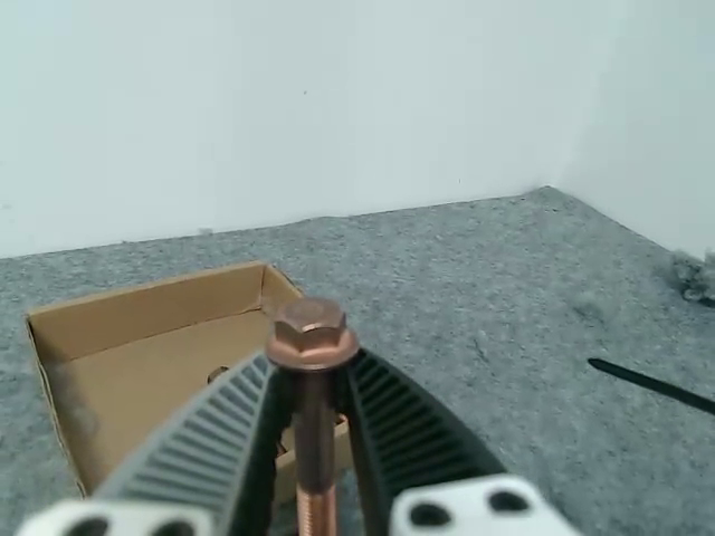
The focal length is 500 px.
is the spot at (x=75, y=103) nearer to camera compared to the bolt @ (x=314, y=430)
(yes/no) no
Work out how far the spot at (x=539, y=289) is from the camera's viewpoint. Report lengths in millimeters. The depth is 532 mm.
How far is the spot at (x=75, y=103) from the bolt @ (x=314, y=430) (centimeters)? 40.4 cm or so.
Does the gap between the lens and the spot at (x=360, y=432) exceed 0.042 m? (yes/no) yes
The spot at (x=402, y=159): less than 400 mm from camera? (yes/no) no
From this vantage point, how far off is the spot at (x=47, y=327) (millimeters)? It's roughly 337 mm from the lens.
